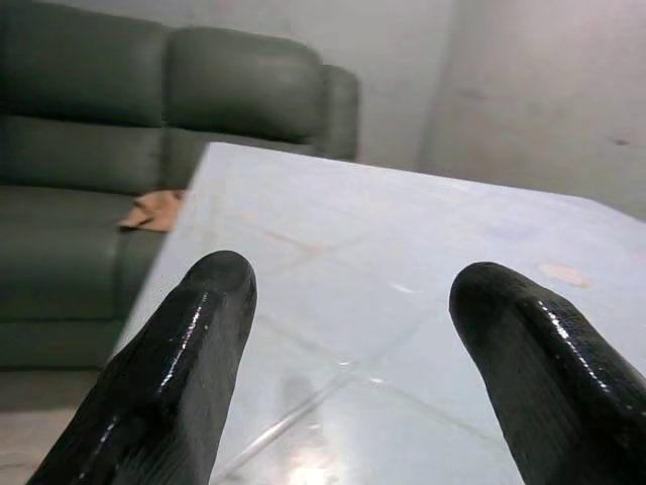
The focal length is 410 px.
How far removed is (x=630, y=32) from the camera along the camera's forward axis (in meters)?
0.922

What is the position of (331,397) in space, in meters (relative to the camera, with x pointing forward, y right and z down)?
(0.219, 0.003, 0.085)

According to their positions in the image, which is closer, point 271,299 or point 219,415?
point 219,415

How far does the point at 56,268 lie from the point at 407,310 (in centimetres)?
87.3

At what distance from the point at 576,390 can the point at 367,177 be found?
2.181 feet

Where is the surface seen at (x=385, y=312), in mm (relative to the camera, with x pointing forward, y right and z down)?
(309, 44, 55)

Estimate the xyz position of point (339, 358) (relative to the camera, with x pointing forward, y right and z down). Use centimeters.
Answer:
(25.0, 0.8, 7.3)

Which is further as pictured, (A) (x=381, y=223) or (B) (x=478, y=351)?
(A) (x=381, y=223)

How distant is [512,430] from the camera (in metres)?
0.078

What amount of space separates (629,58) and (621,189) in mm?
292

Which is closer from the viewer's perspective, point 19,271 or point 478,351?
point 478,351

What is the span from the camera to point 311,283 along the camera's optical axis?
331 millimetres

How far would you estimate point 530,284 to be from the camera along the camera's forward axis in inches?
3.21

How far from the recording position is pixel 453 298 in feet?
0.340

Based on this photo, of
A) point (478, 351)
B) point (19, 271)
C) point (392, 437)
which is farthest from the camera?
point (19, 271)

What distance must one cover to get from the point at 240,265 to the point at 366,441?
14.1 cm

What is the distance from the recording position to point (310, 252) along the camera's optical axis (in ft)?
1.261

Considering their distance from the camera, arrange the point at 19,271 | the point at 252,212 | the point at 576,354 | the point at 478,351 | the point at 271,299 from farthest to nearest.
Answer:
the point at 19,271, the point at 252,212, the point at 271,299, the point at 478,351, the point at 576,354

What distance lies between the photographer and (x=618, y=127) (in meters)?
0.931

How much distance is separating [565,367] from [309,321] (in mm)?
225

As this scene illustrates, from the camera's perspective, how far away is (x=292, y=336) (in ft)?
0.856

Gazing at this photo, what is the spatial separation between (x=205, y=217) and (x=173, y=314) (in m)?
0.359

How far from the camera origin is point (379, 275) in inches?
14.34
